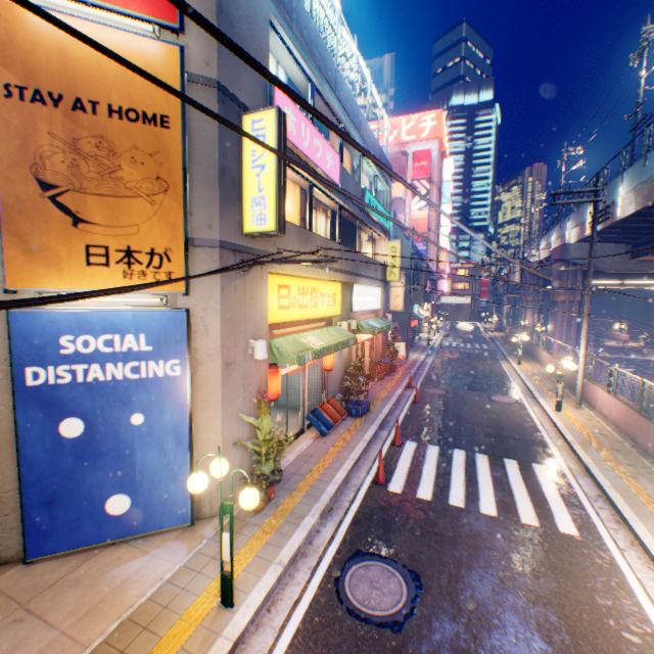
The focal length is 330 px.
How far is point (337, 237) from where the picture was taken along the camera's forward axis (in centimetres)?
1437

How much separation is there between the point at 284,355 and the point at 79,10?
23.5 feet

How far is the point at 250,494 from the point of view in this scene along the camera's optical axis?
4.61 m

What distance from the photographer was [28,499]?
18.2ft

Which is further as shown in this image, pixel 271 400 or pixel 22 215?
pixel 271 400

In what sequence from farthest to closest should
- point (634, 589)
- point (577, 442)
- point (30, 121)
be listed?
point (577, 442)
point (634, 589)
point (30, 121)

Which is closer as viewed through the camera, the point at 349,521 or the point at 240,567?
the point at 240,567

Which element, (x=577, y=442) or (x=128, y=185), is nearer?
(x=128, y=185)

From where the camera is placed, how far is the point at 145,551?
6.02m

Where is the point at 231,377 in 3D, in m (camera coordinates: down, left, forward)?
(1.10, 2.07, 7.10)

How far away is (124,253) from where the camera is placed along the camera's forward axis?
5762mm

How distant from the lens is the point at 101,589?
524 centimetres

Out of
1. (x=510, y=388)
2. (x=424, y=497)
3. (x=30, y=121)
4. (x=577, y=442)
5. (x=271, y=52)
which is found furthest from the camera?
(x=510, y=388)

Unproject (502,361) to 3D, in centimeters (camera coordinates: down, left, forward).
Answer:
(275, -1409, 2628)

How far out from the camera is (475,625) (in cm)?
496

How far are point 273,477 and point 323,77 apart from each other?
12088 mm

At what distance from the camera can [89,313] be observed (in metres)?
5.64

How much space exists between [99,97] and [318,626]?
9085 mm

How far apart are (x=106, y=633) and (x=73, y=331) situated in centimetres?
449

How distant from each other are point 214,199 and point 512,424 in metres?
13.3

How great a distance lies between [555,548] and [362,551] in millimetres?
3891

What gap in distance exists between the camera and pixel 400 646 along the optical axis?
183 inches

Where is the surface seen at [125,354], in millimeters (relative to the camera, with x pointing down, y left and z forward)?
(488, 3640, 5898)
